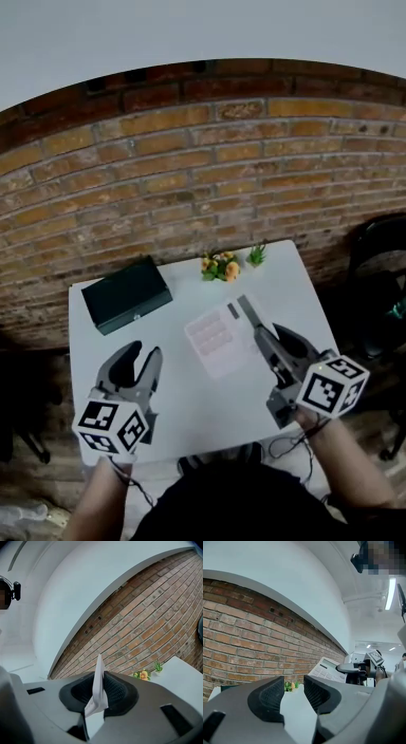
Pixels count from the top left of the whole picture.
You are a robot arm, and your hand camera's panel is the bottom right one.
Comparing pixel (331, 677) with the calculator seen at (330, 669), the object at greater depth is the calculator seen at (330, 669).
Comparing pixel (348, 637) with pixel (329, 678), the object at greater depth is pixel (348, 637).
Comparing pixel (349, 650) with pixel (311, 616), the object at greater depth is pixel (349, 650).
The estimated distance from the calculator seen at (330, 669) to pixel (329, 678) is 1.6 in.
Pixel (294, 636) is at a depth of 22.6 in.
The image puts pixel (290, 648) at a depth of 21.5 in.
